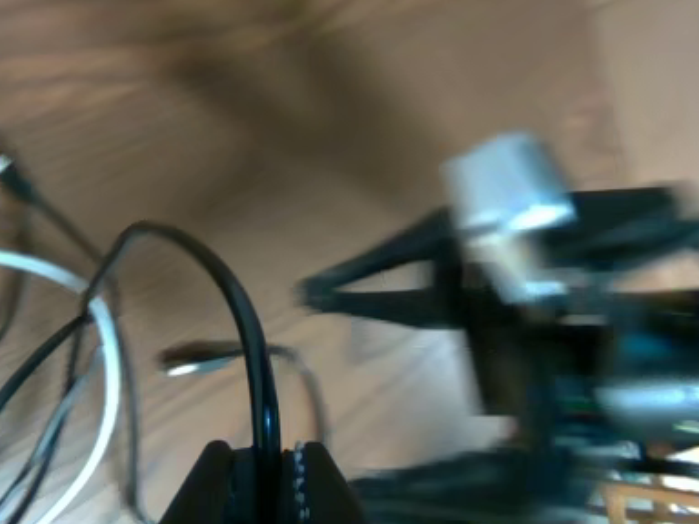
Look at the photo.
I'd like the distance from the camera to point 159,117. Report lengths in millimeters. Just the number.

321

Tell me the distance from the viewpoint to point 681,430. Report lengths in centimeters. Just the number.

21.3

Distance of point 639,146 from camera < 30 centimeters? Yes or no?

No.

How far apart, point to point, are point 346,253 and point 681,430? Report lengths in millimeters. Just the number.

248

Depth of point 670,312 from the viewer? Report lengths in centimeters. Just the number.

22.6

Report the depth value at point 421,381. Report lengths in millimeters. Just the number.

477

